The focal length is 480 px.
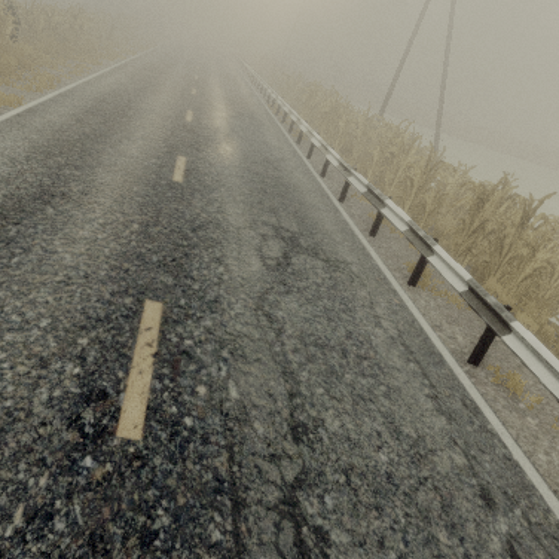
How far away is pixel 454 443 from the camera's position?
4.60 metres

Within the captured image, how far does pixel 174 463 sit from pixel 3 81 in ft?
41.7

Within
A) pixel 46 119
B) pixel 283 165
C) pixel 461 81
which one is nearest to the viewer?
pixel 46 119

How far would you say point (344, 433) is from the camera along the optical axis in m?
4.14

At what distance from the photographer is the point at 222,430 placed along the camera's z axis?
12.1 ft

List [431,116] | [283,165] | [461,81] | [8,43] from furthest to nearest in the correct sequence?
[461,81] > [431,116] > [8,43] > [283,165]

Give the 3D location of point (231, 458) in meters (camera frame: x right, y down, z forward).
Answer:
(-0.36, 1.25, 3.48)

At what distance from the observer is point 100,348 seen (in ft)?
13.0

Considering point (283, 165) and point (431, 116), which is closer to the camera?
point (283, 165)

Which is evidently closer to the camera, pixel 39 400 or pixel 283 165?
pixel 39 400

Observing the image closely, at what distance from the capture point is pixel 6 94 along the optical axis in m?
11.0

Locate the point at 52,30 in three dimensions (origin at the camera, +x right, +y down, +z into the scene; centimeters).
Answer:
(-1007, -1106, 1947)

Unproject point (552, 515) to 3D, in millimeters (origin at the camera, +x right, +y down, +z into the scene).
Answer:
(2221, 1908, 4297)

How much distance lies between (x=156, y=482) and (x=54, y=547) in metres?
0.69

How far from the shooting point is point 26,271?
4.57 metres

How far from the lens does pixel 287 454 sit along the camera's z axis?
3708 mm

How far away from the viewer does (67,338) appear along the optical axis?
395 cm

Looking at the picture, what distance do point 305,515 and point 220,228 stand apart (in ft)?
15.0

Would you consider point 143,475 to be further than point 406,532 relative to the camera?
No

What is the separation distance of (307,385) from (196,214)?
3.71 metres
